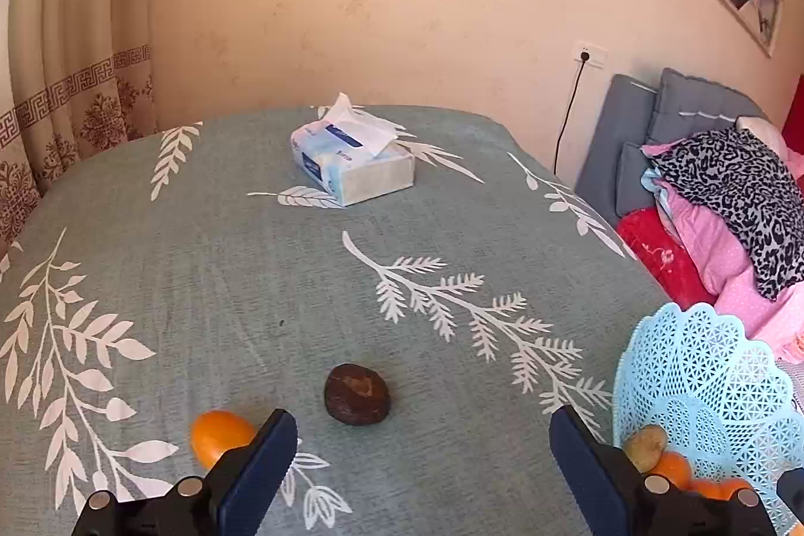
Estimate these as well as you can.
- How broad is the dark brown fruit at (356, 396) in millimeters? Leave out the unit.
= 40
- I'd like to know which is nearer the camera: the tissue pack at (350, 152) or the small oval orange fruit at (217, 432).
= small oval orange fruit
